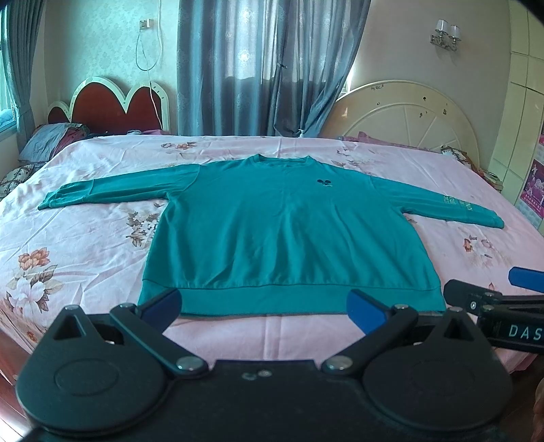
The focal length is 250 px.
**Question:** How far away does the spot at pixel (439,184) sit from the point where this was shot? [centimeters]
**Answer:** Approximately 68.7 cm.

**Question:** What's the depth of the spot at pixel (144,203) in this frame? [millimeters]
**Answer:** Approximately 503 mm.

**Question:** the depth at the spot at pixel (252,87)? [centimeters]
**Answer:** Approximately 164.2 cm.

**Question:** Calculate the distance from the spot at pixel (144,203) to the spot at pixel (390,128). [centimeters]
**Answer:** Approximately 198.5 cm.

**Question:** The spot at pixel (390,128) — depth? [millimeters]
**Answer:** Approximately 1792 mm.

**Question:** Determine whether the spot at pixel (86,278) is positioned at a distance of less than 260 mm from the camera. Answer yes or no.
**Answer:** No.

